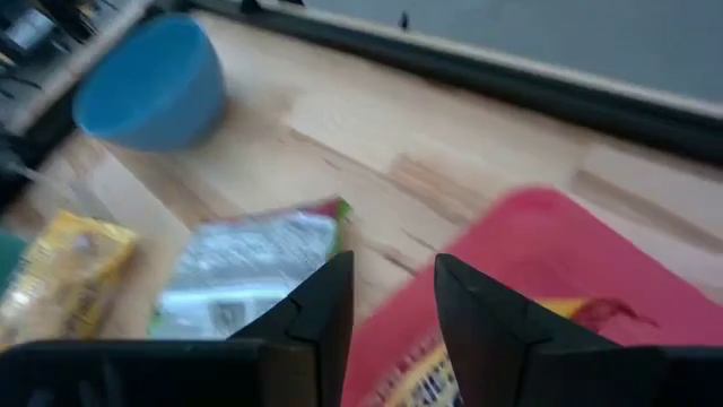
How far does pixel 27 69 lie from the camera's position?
284.1 centimetres

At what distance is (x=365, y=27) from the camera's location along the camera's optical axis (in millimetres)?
357

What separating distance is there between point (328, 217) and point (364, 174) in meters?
0.058

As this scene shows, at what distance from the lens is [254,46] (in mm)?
436

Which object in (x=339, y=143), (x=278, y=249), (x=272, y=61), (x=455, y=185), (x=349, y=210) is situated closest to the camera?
(x=278, y=249)

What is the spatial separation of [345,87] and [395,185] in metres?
0.126

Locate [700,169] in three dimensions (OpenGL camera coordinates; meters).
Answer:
(0.200, 0.021, -0.215)

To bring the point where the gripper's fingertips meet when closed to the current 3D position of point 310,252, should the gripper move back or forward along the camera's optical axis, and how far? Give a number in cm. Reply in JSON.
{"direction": "forward", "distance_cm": 13.3}

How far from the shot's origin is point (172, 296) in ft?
0.839

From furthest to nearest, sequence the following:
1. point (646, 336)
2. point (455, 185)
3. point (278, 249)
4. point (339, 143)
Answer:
1. point (339, 143)
2. point (455, 185)
3. point (278, 249)
4. point (646, 336)

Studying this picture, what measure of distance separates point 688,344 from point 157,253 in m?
0.382

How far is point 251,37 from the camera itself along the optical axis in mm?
447

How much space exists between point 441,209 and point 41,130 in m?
0.545

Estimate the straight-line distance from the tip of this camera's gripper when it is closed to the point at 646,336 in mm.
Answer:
161

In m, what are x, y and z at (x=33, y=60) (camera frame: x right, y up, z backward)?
(-2.562, 1.126, -2.853)

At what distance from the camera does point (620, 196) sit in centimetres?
22.4

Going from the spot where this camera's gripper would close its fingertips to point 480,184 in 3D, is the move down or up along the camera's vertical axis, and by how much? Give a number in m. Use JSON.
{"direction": "up", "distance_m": 0.033}

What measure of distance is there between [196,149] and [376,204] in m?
0.221

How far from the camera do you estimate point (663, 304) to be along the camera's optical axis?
190mm

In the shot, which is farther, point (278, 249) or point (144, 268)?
point (144, 268)

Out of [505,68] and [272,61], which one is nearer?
[505,68]

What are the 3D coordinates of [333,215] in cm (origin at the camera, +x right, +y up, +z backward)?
(-2.0, -0.7, -25.9)

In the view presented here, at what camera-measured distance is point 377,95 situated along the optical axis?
0.331 meters

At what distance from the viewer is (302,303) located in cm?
7.1

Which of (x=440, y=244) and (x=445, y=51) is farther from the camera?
(x=445, y=51)

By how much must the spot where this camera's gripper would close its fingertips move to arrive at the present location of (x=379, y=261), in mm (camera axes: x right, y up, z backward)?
(2, -21, -150)

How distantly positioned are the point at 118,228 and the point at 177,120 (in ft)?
0.371
